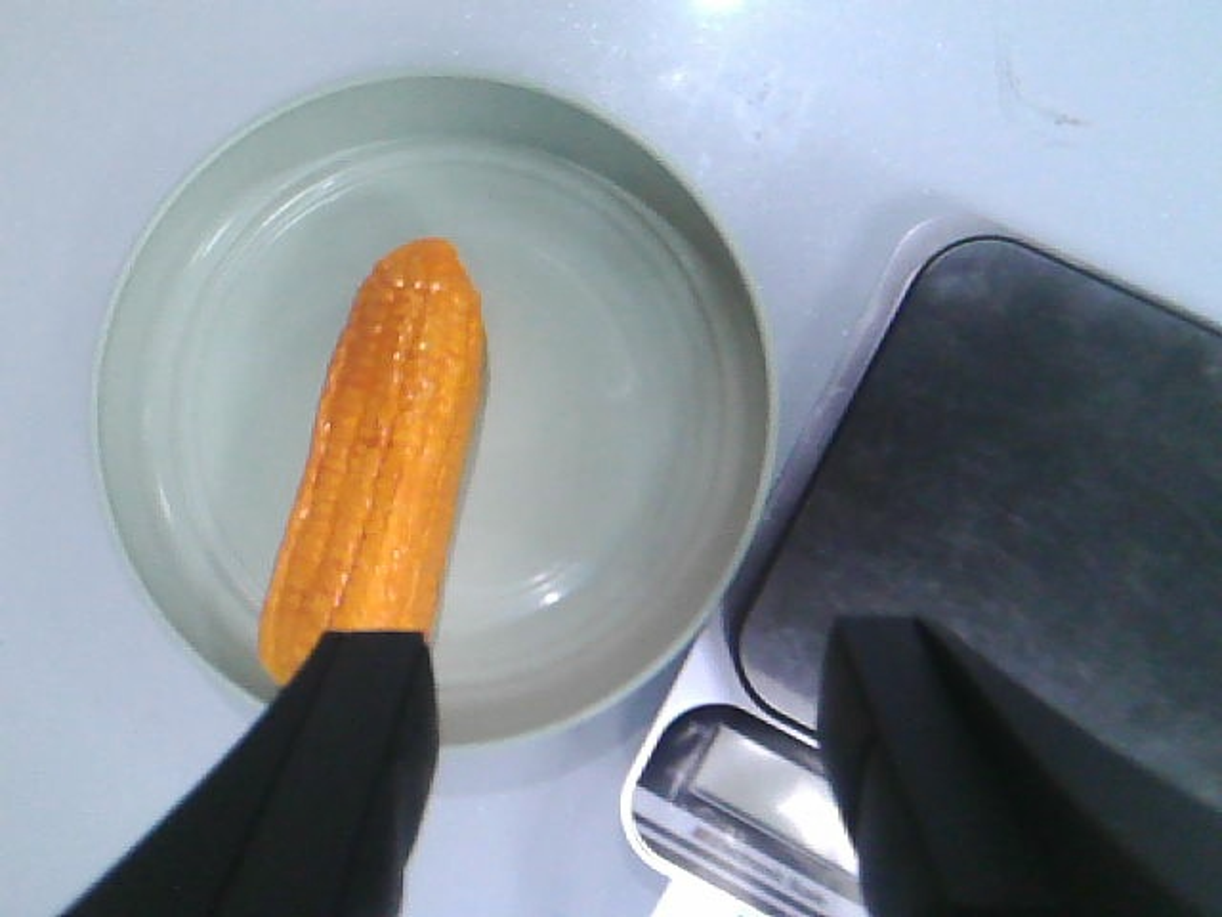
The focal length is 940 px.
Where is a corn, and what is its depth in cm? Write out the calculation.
Position in the image: (371, 520)
Edge pixels: (313, 448), (458, 488)
Size in the image = √((458 - 313)² + (488 - 448)²) = 150 px
Real size ≈ 4.0 cm
Distance = focal length · real size / size in the image = 940 · 4.0 / 150 = 25.1 cm
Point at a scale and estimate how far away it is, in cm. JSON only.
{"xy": [1003, 472], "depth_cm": 24.5}
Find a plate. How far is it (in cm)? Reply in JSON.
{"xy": [621, 467], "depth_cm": 28.3}
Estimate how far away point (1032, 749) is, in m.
0.08
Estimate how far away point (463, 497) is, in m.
0.29
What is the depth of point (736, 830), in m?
0.26
